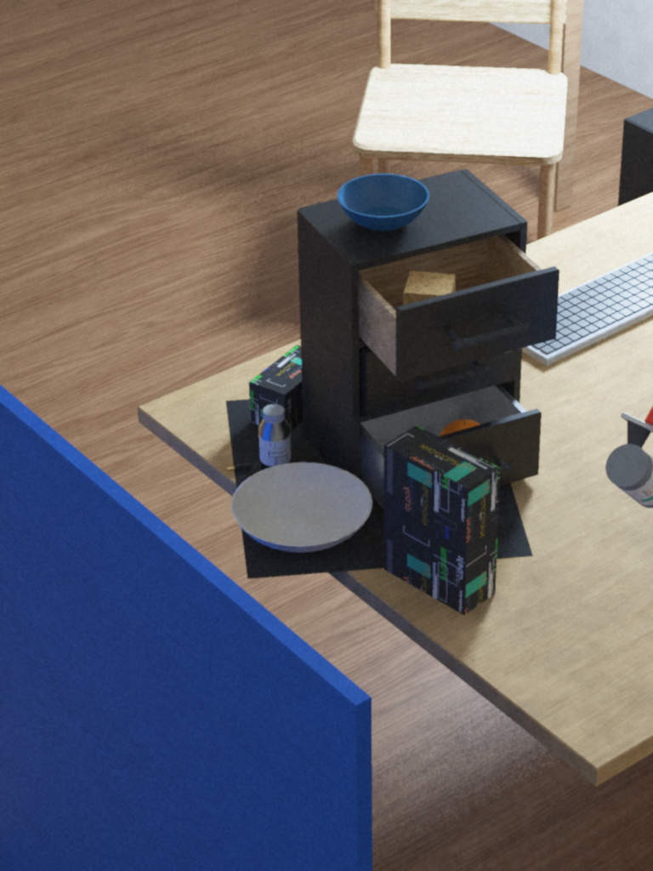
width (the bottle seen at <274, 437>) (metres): 0.04
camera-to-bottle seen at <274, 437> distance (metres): 2.94
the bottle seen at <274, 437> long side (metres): 0.09
